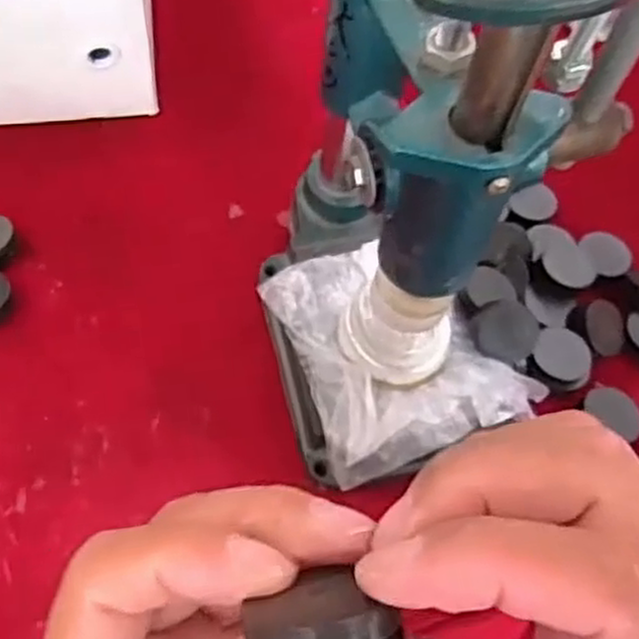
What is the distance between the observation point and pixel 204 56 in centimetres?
54.6

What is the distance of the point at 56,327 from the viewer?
45.0cm

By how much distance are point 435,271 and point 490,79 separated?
10.3 centimetres

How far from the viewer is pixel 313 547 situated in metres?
0.176

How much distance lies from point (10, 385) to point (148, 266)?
112 mm

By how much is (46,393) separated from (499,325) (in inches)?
10.06

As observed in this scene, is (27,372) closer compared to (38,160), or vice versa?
(27,372)

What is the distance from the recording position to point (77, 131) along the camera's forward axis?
52.0 cm

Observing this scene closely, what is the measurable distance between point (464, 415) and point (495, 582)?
0.858ft

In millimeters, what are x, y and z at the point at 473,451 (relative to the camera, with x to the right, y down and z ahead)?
(32, 28, 171)

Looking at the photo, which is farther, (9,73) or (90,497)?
(9,73)

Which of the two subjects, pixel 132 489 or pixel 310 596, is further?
pixel 132 489

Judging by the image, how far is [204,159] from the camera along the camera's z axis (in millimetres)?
515

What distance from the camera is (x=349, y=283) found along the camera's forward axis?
43.7 centimetres

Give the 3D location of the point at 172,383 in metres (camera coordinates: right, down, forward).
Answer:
(-0.087, 0.037, 0.442)

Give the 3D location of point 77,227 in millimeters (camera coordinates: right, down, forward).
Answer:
(-159, -60, 482)

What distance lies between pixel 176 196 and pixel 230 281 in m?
0.074

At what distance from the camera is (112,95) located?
0.498m

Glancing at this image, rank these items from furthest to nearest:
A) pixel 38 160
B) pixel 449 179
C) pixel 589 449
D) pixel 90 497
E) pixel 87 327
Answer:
pixel 38 160 > pixel 87 327 > pixel 90 497 > pixel 449 179 > pixel 589 449

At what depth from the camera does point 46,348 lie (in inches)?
17.46

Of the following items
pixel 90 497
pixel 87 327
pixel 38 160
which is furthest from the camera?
pixel 38 160

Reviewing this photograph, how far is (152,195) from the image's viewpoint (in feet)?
1.643

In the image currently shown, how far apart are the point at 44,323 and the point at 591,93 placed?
32.2 cm
